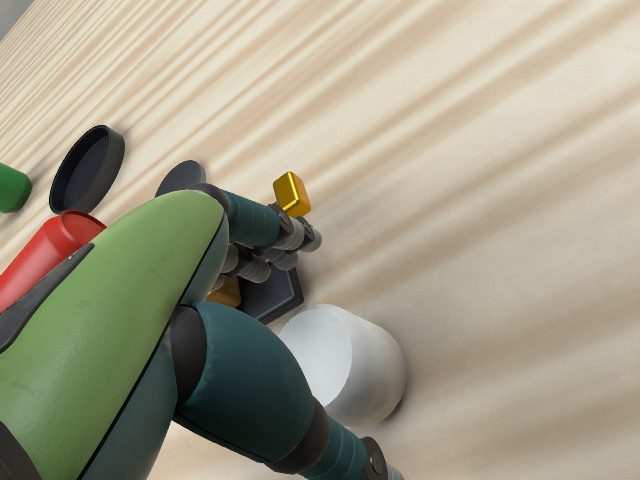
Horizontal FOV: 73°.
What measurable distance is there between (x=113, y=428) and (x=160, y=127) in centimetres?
45.1

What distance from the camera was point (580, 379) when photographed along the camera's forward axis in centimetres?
17.2

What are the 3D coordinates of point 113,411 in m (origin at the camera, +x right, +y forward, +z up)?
(-0.035, 0.072, -0.029)

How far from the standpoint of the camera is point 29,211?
1.983 ft

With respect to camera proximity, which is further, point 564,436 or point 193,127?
point 193,127

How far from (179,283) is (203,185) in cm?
5.0

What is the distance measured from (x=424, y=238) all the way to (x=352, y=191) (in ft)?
0.209

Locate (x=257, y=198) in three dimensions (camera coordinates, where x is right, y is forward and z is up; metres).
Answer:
(-0.048, 0.331, 0.032)

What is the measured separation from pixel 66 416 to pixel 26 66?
3.869ft

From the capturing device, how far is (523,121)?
22.9cm

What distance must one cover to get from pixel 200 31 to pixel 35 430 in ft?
1.743

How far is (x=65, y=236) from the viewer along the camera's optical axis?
1.221 ft

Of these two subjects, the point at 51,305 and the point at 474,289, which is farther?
the point at 474,289

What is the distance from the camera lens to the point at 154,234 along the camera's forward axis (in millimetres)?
106

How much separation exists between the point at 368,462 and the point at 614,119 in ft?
0.622

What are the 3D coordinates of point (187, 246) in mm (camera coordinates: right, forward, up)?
(-34, 109, -2)

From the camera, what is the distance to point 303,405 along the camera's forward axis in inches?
4.41

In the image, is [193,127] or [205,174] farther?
[193,127]

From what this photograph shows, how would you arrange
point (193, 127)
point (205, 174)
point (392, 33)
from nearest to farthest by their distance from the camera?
point (392, 33)
point (205, 174)
point (193, 127)

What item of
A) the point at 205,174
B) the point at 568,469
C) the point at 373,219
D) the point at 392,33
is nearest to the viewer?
the point at 568,469

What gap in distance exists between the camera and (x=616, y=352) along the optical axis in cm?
16.9

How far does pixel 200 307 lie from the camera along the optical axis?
0.330ft

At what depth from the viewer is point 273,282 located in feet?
0.888
